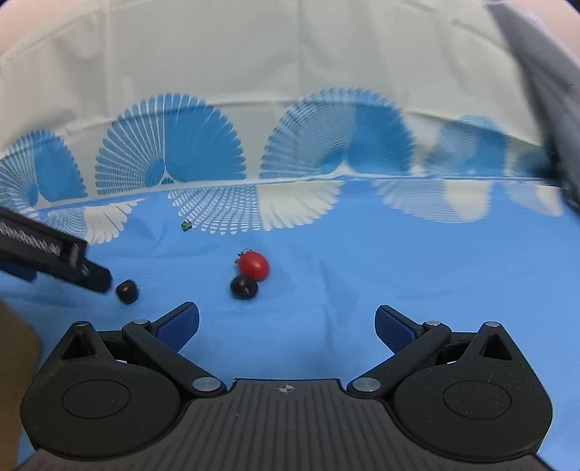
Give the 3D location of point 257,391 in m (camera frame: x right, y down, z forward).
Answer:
(-0.007, 0.034, 0.055)

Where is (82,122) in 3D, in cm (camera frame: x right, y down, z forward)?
(-35.3, -20.7, 33.5)

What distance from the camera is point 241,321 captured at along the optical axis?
0.799 feet

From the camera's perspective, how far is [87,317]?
240 millimetres

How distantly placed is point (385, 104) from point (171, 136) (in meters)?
0.35

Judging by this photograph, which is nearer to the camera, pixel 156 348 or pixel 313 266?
pixel 156 348

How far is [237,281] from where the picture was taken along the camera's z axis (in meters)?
0.26

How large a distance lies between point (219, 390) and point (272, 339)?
0.594 ft

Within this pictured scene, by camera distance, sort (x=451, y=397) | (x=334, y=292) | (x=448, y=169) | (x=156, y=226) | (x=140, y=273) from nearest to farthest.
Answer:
(x=451, y=397) < (x=334, y=292) < (x=140, y=273) < (x=156, y=226) < (x=448, y=169)

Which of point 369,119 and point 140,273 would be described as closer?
point 140,273

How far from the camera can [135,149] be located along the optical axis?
379mm

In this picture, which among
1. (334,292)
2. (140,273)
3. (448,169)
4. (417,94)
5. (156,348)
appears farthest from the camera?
(448,169)

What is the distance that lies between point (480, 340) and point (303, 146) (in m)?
0.40

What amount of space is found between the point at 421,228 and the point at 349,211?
103 mm

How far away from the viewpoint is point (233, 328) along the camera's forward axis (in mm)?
238

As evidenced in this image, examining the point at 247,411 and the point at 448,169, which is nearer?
the point at 247,411

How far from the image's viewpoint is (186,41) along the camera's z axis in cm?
31.3

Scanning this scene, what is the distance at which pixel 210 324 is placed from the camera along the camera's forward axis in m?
0.24

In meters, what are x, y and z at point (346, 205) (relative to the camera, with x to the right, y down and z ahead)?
(0.083, -0.052, 0.376)

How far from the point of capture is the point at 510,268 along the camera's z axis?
0.885 ft

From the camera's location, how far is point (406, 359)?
6.7 centimetres

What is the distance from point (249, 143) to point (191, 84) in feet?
0.45

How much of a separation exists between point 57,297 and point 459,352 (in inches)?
16.14
